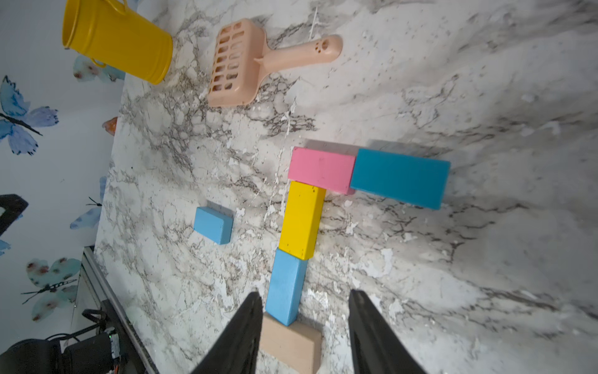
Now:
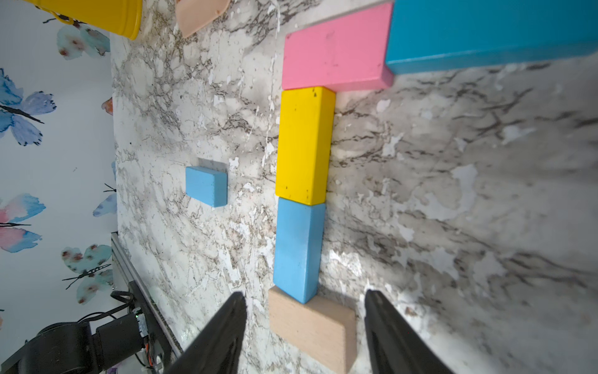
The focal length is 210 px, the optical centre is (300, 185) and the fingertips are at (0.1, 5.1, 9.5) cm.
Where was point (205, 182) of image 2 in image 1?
[215, 224]
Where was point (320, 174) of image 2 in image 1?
[312, 240]
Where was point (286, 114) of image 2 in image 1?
[292, 196]
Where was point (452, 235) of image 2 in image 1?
[380, 287]
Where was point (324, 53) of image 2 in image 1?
[317, 168]
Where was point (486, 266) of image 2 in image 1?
[395, 306]
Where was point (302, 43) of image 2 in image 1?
[304, 157]
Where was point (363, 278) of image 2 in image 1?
[329, 310]
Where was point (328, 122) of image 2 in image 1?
[319, 208]
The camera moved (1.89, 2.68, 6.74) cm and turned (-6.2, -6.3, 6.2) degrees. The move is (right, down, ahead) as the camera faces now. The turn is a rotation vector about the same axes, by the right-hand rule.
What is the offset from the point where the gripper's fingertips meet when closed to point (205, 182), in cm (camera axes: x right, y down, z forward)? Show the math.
Same point in image 1: (215, 224)
Lens distortion: small
Without the rotation = (215, 224) rotated by (6.2, 6.3, -6.2) degrees = (245, 207)
Parallax in x = 245 - 205 = 40 px
Pixels from centre = 245 - 300 = -55 px
Depth = (focal length · move right - pixels from centre · move ahead) / parallax = (210 · 1.89 - (-55) · 6.74) / 40 = (396.9 - (-370.7)) / 40 = 767.6 / 40 = 19.2 cm
Right of the camera = (x - centre x) · depth / focal length = (205 - 300) · 19.2 / 210 = -8.7 cm
Down from the camera = (y - centre y) · depth / focal length = (182 - 185) · 19.2 / 210 = -0.3 cm
Offset = (right, down, depth) - fingertips = (-8.7, -0.3, 19.2) - (0.1, 5.1, 9.5) = (-8.8, -5.4, 9.7) cm
If I closed now, would that point be between the fingertips? no
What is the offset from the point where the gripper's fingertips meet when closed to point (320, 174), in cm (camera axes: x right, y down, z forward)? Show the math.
Same point in image 1: (312, 240)
Lens distortion: small, but non-square pixels can throw off triangulation
Estimated depth ≈ 12.1 cm
Right of the camera = (x - centre x) · depth / focal length = (320 - 300) · 12.1 / 210 = 1.2 cm
Down from the camera = (y - centre y) · depth / focal length = (174 - 185) · 12.1 / 210 = -0.6 cm
Offset = (right, down, depth) - fingertips = (1.2, -0.6, 12.1) - (0.1, 5.1, 9.5) = (1.1, -5.7, 2.6) cm
If I closed now, would that point be between the fingertips? no
